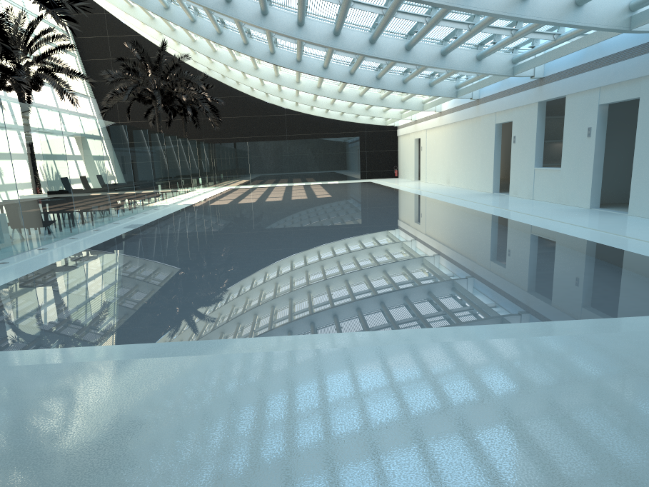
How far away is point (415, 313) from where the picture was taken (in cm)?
586

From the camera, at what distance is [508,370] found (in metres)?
4.00

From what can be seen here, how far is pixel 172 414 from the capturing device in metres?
3.50

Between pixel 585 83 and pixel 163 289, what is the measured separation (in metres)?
11.8

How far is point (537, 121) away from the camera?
60.1ft

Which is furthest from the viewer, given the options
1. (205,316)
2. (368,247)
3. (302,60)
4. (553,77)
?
(302,60)

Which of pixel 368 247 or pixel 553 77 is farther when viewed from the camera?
pixel 553 77

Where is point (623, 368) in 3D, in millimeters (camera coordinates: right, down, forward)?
(1938, 799, 3964)

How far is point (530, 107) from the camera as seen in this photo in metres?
18.8

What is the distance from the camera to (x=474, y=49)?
17.7 metres

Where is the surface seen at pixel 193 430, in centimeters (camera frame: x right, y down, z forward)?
(-71, 100, 326)

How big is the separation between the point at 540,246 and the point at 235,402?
722 centimetres

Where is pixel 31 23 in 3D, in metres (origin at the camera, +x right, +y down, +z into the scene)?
(-9.53, -6.99, 21.80)

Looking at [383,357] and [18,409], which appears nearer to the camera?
[18,409]

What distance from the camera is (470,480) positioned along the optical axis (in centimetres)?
259

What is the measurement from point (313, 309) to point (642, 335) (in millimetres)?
2935

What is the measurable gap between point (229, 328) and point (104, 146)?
13.2m

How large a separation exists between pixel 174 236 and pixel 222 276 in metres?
5.67

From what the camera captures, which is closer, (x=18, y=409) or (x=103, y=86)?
(x=18, y=409)

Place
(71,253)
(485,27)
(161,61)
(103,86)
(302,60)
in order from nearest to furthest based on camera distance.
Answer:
1. (71,253)
2. (485,27)
3. (302,60)
4. (161,61)
5. (103,86)

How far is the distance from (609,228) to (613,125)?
5.59m

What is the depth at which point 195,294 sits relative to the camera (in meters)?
7.21

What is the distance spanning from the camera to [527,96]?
62.3 feet
